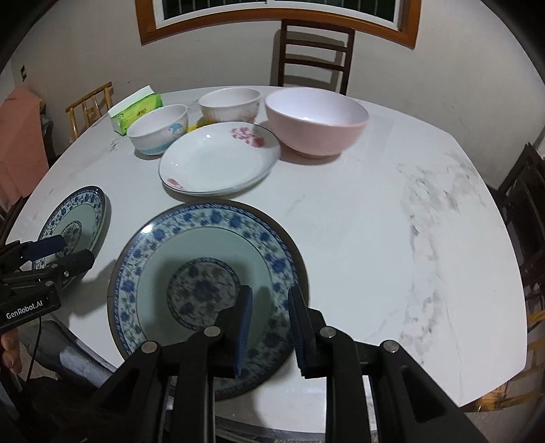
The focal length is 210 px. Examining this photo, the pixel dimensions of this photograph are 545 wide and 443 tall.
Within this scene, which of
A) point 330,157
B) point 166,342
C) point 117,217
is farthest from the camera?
point 330,157

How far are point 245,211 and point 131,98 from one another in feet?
1.579

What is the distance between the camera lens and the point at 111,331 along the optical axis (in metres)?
0.139

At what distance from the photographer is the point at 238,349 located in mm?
71

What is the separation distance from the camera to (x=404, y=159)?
0.315 m

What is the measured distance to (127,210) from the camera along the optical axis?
249mm

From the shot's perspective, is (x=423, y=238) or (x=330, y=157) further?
(x=330, y=157)

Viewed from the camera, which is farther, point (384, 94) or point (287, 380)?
point (384, 94)

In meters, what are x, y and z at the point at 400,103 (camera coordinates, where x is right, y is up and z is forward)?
(0.767, 0.777, 0.859)

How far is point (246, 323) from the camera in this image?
91 mm

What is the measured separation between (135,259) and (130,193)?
0.452 ft

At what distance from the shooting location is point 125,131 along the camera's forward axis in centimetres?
37.9

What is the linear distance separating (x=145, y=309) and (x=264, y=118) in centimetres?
38.7

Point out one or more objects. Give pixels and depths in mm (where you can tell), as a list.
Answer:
- white flowered plate (218, 158): 300 mm
- pink bowl (317, 119)
- cream bowl (230, 104)

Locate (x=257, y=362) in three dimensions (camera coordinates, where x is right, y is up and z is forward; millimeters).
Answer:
(-9, -99, 142)

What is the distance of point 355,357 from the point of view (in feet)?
0.198

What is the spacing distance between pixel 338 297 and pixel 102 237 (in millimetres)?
305

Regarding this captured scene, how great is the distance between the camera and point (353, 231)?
0.226 metres
